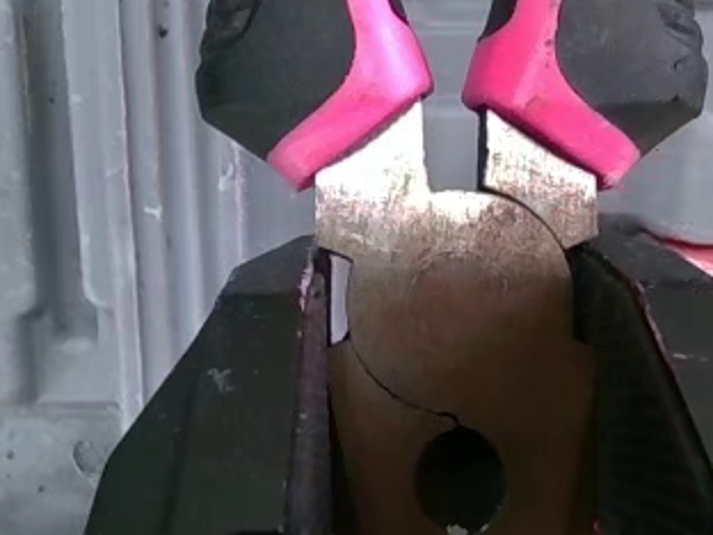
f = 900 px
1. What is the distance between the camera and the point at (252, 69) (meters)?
approximately 0.080 meters
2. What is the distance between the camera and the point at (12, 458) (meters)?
approximately 0.152 meters
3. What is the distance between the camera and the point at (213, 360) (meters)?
approximately 0.071 meters
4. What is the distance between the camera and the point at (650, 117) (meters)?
approximately 0.080 meters
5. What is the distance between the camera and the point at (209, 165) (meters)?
approximately 0.130 meters
